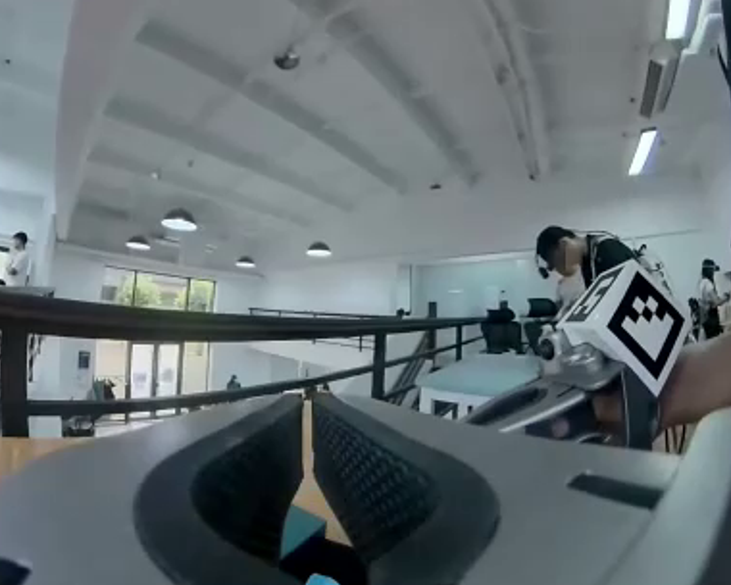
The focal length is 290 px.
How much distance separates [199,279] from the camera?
21.817 ft

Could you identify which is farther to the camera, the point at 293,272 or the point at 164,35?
the point at 293,272

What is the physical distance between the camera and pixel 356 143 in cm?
455.8

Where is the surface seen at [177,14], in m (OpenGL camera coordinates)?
(-1.748, 2.723, -1.692)

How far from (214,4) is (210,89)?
129.0 cm

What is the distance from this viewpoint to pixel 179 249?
20.955 feet

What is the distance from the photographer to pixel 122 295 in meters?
5.808

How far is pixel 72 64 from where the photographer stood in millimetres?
761

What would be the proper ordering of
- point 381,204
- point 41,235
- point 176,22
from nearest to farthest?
point 176,22
point 41,235
point 381,204

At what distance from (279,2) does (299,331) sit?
2.951 metres

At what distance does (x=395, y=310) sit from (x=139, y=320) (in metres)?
6.017

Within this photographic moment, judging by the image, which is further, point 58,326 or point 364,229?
point 364,229

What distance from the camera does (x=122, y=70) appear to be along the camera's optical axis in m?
2.127

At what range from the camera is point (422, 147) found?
466.7cm

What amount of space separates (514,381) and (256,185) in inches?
227.73

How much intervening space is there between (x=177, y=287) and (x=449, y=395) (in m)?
7.319

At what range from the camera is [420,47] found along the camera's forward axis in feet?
8.072

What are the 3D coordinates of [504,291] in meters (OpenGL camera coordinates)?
(2.878, -0.029, -5.948)

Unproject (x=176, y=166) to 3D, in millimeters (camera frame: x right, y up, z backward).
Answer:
(-3587, 2368, -4471)

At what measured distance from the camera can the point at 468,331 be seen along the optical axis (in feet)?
19.293

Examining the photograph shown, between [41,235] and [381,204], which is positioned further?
[381,204]

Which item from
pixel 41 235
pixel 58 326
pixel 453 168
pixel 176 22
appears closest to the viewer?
pixel 58 326

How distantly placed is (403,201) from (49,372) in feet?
22.884
